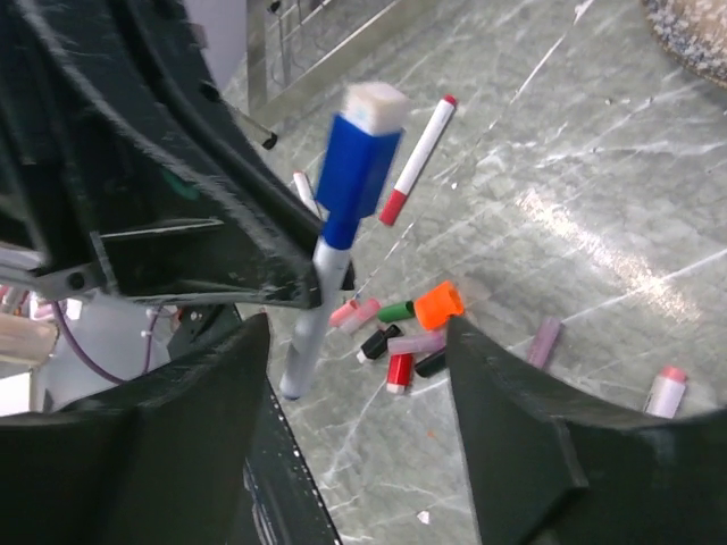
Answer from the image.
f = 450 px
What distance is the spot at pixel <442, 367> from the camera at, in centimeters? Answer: 31.9 cm
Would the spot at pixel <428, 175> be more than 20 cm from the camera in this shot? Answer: Yes
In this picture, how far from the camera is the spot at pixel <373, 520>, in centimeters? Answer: 32.2 cm
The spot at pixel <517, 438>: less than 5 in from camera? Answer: Yes
